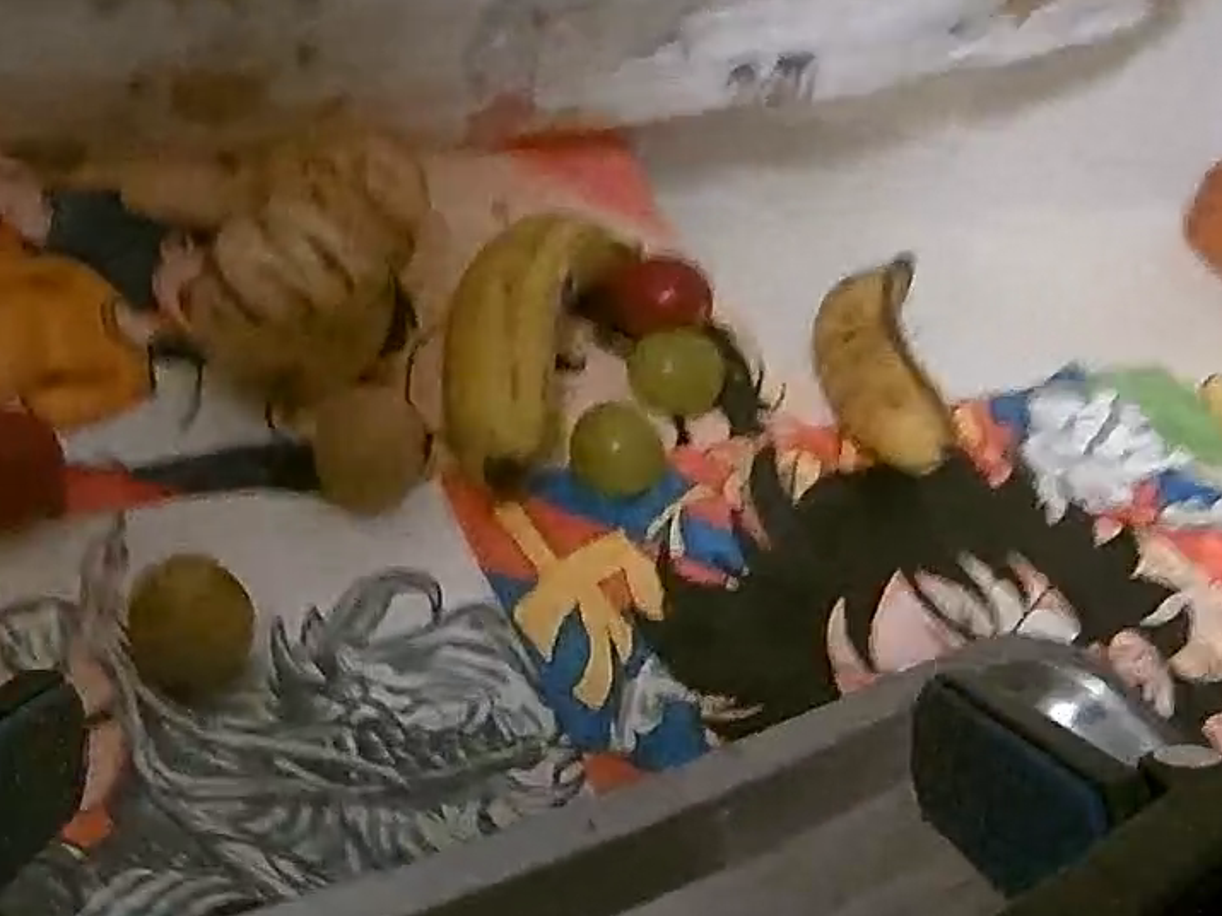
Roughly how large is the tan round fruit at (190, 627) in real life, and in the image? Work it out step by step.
Real size ≈ 3.1 cm
Endpoints: (190, 554), (190, 701)
Size in pixels = 701 - 554 = 147 px
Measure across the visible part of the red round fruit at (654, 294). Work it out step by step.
Real size ≈ 3.5 cm
Endpoints: (598, 303), (710, 286)
Size in pixels = √((710 - 598)² + (303 - 286)²) = 113 px
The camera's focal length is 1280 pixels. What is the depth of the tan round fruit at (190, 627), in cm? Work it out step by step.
Distance from the camera = focal length × real size / size in pixels = 1280 × 3.1 / 147 = 27.0 cm
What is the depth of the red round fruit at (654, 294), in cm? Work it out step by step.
Distance from the camera = focal length × real size / size in pixels = 1280 × 3.5 / 113 = 39.6 cm
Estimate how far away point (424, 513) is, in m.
0.318
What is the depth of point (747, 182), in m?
0.496
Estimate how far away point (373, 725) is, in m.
0.264
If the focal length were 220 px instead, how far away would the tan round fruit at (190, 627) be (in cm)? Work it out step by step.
Distance from the camera = focal length × real size / size in pixels = 220 × 3.1 / 147 = 4.6 cm
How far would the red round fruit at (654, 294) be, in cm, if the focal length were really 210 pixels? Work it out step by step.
Distance from the camera = focal length × real size / size in pixels = 210 × 3.5 / 113 = 6.5 cm
